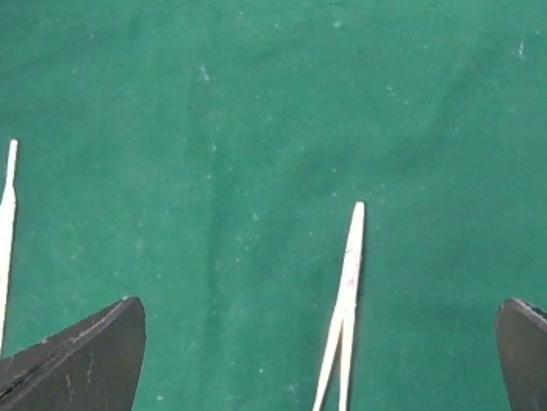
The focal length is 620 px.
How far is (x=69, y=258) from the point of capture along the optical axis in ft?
0.97

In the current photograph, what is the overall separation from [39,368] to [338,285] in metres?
0.16

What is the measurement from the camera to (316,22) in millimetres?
250

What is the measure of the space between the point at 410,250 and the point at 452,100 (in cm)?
6.0

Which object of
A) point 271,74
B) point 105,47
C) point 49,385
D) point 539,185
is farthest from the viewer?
point 105,47

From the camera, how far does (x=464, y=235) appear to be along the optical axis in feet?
0.76

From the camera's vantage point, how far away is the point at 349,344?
0.25m

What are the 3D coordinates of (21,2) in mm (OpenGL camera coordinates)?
(-116, 93, -298)

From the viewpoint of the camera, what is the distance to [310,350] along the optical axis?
25.5 centimetres

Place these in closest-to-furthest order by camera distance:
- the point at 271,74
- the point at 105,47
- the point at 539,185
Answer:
the point at 539,185
the point at 271,74
the point at 105,47

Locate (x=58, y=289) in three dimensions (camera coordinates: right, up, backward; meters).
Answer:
(-0.101, -0.040, -0.298)

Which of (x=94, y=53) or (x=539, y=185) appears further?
(x=94, y=53)

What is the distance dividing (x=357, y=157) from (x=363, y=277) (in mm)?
49

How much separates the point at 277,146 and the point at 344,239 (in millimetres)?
48

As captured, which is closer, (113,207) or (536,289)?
(536,289)

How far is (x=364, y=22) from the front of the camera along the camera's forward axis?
24.4 centimetres

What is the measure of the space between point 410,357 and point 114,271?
139 millimetres

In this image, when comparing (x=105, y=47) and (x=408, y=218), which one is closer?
(x=408, y=218)

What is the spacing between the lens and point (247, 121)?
262 millimetres

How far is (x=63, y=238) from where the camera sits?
0.30 meters

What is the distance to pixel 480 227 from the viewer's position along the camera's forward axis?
231 millimetres

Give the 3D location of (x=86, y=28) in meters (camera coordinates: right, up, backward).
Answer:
(-0.083, 0.079, -0.287)
